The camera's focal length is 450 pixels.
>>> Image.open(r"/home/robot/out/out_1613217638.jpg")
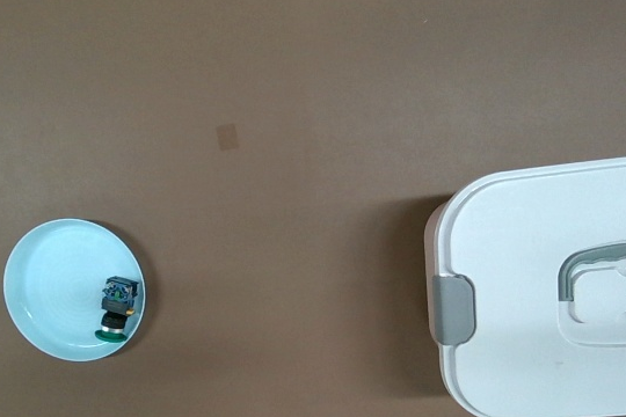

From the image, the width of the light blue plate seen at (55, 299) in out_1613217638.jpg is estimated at 19 cm.
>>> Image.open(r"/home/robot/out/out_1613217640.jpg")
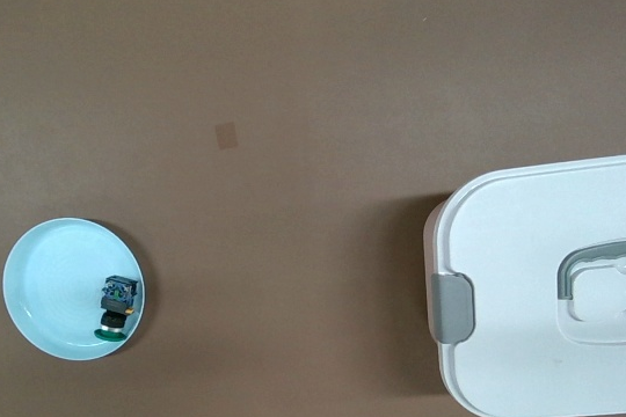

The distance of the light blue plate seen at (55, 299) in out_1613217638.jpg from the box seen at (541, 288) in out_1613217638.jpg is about 56 cm.
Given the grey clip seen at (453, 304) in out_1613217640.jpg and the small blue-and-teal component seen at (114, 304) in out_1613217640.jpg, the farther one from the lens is the small blue-and-teal component.
